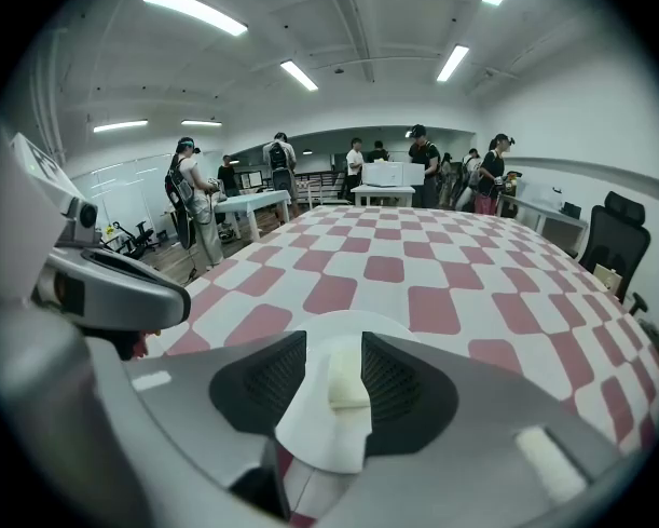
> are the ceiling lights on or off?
the ceiling lights are on.
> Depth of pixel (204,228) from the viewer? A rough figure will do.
161 cm.
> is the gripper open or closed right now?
it's open, with a gap between the two black fingertips.
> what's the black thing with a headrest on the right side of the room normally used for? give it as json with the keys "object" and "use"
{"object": "office chair", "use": "sitting on, usually at a desk"}
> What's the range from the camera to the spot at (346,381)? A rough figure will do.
13 cm.
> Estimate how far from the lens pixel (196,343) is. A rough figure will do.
17 cm.
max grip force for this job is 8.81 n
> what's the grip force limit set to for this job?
the grip force limit is 8.81 n.
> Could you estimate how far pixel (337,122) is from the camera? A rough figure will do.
348 cm.
